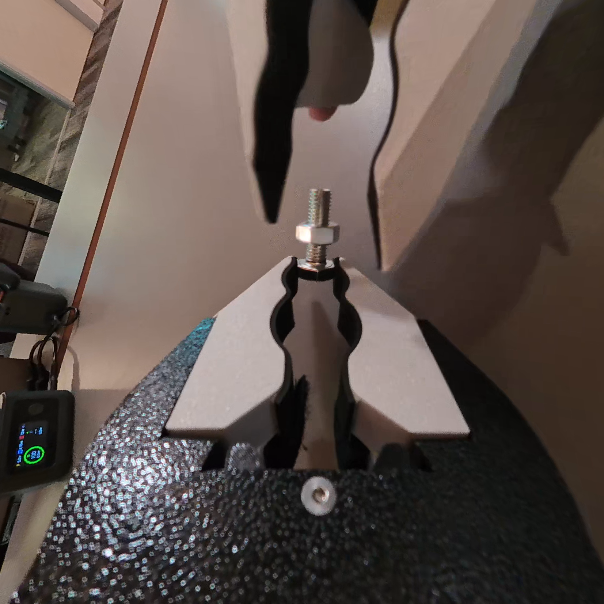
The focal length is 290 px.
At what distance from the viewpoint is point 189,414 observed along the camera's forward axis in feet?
0.225

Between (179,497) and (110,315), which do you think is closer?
(179,497)

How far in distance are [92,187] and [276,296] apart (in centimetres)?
41.3

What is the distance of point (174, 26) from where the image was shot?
13.76 inches

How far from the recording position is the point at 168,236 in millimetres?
259

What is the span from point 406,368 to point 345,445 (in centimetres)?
7.5

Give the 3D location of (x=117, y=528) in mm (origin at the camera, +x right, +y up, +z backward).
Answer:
(-30, -37, -51)

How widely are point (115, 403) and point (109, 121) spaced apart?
0.379m

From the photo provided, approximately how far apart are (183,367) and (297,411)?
8.8cm

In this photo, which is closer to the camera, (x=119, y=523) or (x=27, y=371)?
(x=119, y=523)

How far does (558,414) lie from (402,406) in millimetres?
69

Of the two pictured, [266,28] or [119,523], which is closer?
[119,523]

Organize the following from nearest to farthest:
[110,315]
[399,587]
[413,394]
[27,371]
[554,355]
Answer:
[399,587]
[413,394]
[554,355]
[110,315]
[27,371]

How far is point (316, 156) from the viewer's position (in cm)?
17.9

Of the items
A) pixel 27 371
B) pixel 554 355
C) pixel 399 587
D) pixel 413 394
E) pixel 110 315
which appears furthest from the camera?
pixel 27 371

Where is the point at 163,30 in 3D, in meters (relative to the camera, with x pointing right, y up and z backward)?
(-0.172, 0.341, -0.365)

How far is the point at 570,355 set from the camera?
3.80 inches

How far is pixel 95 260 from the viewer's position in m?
0.337

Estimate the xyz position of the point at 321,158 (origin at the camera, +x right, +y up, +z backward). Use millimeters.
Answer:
(13, 89, -177)

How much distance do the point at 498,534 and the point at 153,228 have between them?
0.304m

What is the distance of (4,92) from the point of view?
11.522ft

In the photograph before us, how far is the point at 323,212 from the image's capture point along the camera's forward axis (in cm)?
11.7

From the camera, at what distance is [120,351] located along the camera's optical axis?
0.870 feet
